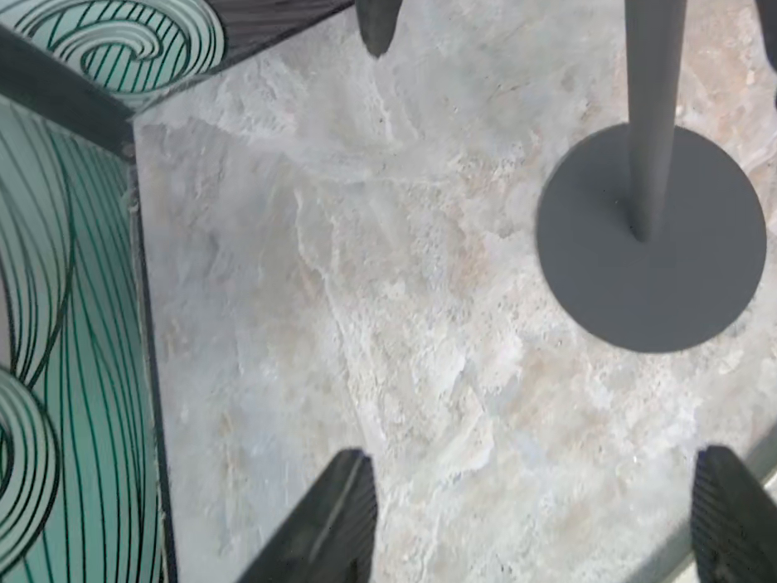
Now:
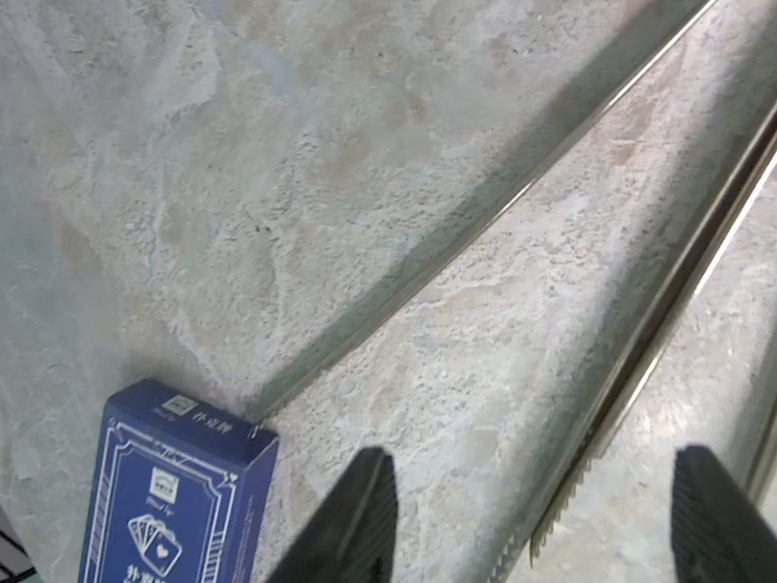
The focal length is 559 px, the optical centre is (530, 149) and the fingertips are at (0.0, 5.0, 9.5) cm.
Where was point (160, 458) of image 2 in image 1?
out of view
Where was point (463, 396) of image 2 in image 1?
out of view
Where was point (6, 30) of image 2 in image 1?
[352, 405]
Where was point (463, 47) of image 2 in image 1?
[652, 451]
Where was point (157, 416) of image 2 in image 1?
out of view
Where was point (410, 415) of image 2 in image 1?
out of view
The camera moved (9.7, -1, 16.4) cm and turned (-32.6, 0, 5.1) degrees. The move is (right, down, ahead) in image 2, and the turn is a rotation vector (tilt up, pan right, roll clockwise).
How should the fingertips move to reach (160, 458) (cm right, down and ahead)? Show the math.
In image 1: out of view, so can't triangulate
Depth by eye ≈ 19.7 cm
Right of the camera ≈ -13.1 cm
Down from the camera ≈ 10.2 cm
Offset = (right, down, depth) - fingertips = (-13.1, 10.2, 19.7) - (0.0, 5.0, 9.5) = (-13.1, 5.2, 10.2) cm
Between the fingers? no
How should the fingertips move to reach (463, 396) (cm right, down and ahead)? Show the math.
In image 1: out of view, so can't triangulate
Depth by eye ≈ 19.8 cm
Right of the camera ≈ -2.4 cm
Down from the camera ≈ 8.2 cm
Offset = (right, down, depth) - fingertips = (-2.4, 8.2, 19.8) - (0.0, 5.0, 9.5) = (-2.4, 3.2, 10.3) cm
Between the fingers? no
